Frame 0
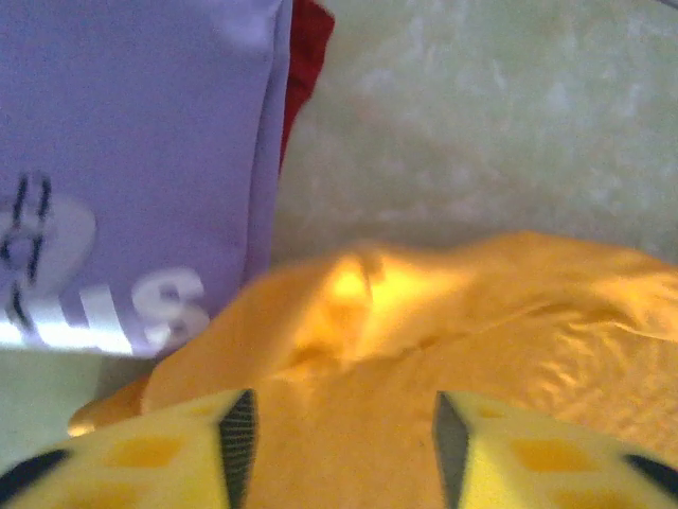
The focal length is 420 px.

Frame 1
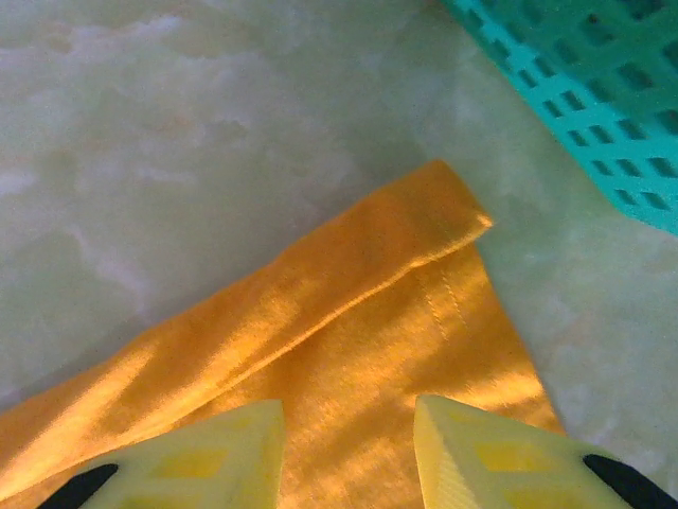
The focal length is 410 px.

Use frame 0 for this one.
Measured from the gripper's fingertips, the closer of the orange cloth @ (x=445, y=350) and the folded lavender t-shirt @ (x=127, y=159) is the folded lavender t-shirt.
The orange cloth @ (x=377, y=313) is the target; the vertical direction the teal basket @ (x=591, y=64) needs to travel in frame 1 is down.
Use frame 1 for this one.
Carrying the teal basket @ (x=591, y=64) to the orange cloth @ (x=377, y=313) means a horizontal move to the left in the frame.
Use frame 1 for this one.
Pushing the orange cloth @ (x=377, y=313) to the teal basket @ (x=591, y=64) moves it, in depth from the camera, closer
